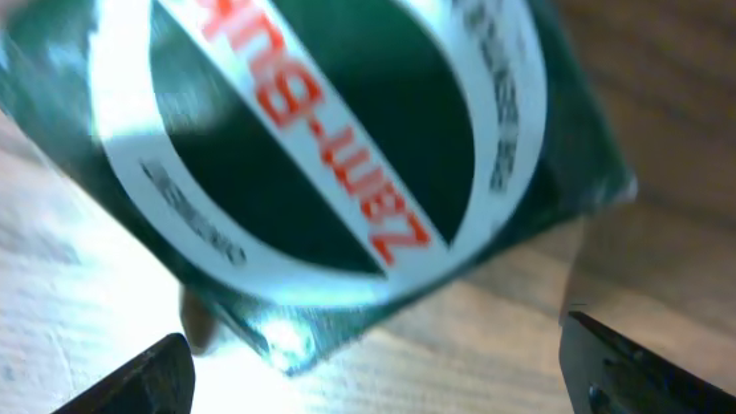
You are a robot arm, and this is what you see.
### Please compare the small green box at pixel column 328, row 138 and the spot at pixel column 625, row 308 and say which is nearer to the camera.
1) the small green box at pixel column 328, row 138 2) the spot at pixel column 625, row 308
1

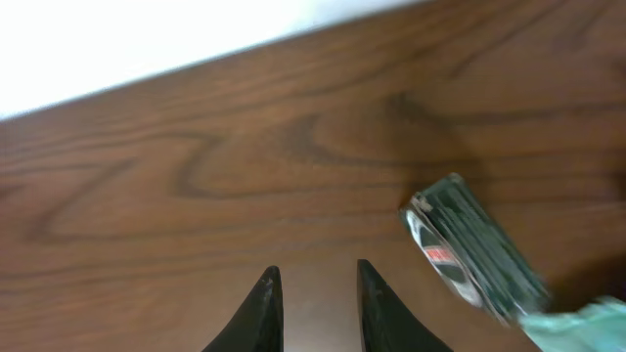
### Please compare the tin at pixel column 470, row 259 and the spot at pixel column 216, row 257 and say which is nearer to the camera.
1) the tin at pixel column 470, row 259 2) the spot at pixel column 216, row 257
1

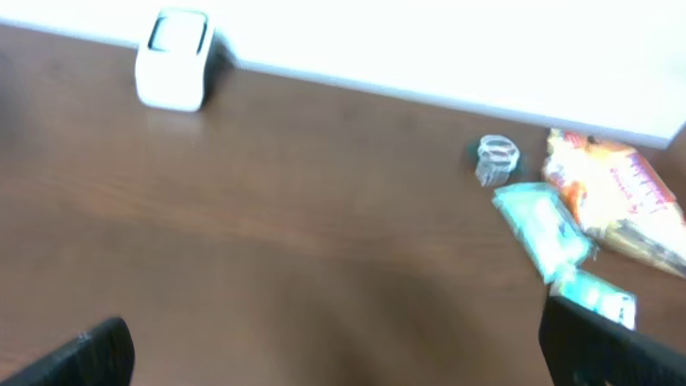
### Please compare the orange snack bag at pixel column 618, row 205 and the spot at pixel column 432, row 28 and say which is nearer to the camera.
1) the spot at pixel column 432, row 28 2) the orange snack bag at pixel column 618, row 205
2

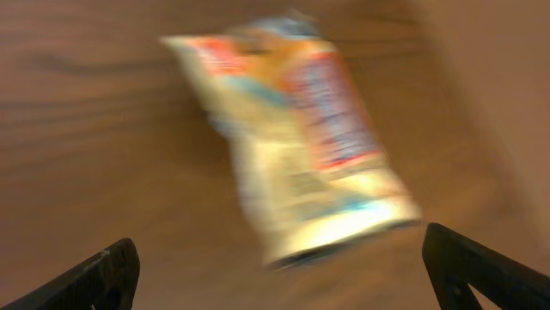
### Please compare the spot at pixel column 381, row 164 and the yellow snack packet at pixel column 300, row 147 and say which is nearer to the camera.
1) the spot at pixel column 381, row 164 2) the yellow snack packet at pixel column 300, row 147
2

